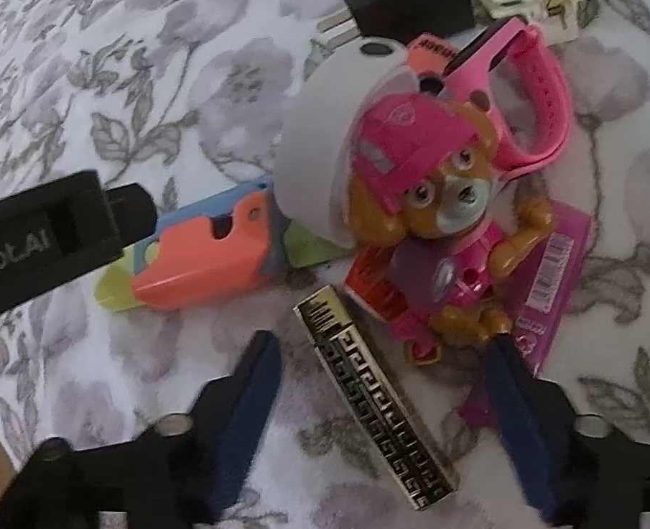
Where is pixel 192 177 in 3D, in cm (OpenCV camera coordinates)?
(-6.5, -4.1, 20.6)

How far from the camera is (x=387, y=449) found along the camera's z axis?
12.9cm

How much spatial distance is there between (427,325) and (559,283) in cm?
4.7

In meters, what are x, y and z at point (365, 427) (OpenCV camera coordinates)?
(0.012, 0.052, 0.133)

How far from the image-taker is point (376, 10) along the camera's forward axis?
155 millimetres

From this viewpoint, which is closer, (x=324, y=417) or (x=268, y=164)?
(x=324, y=417)

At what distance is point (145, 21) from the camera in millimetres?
254

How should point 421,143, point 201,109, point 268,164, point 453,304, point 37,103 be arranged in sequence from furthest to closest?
point 37,103 > point 201,109 > point 268,164 > point 453,304 > point 421,143

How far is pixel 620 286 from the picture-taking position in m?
0.13

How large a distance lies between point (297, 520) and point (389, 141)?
14.1cm

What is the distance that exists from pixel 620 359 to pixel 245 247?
0.14 metres

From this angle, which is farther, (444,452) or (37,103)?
(37,103)

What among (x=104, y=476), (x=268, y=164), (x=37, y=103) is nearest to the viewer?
(x=104, y=476)

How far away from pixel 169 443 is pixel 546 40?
0.20 m

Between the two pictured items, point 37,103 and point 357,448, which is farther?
point 37,103

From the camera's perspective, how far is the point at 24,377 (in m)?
0.22

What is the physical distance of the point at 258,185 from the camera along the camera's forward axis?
0.567ft

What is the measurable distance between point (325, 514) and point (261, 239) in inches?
4.18

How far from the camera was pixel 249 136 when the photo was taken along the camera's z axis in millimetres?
200

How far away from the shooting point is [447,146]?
0.10 meters

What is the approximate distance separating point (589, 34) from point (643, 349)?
13.9 centimetres

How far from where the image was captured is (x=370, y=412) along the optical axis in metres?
0.13

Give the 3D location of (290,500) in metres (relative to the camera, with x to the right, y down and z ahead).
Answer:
(-0.016, 0.092, 0.154)
